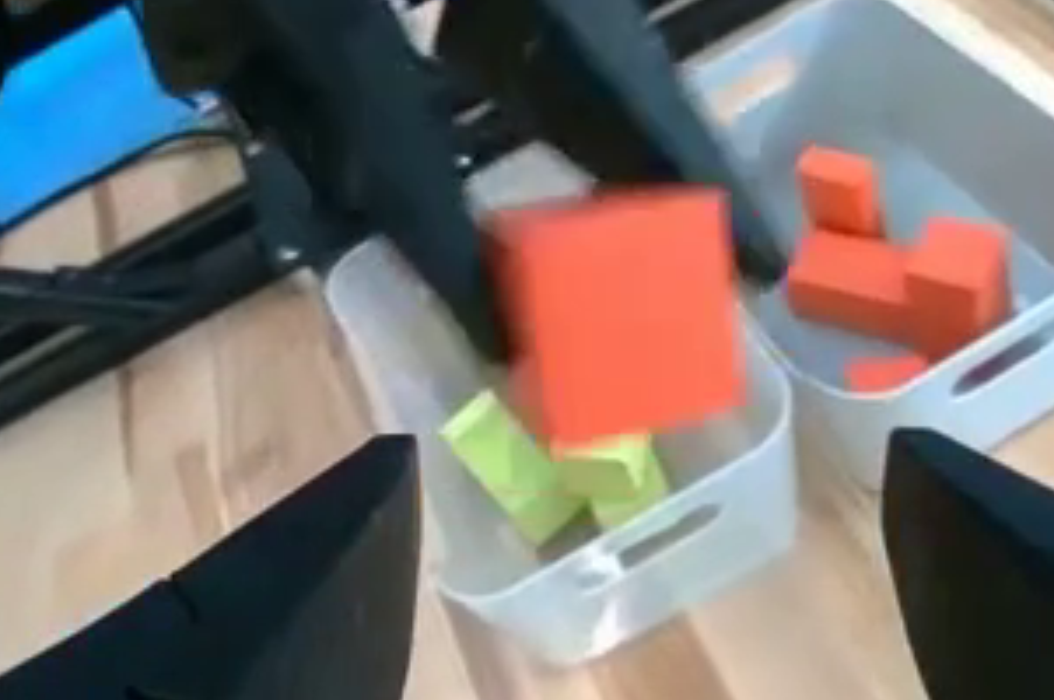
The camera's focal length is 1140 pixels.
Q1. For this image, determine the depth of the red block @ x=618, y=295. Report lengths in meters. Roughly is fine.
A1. About 0.16 meters.

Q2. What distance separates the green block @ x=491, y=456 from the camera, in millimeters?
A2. About 487 millimeters.

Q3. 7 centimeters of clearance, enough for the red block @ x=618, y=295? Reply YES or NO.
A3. YES.

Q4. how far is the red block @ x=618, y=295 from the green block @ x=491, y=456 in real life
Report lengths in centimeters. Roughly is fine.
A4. About 34 centimeters.

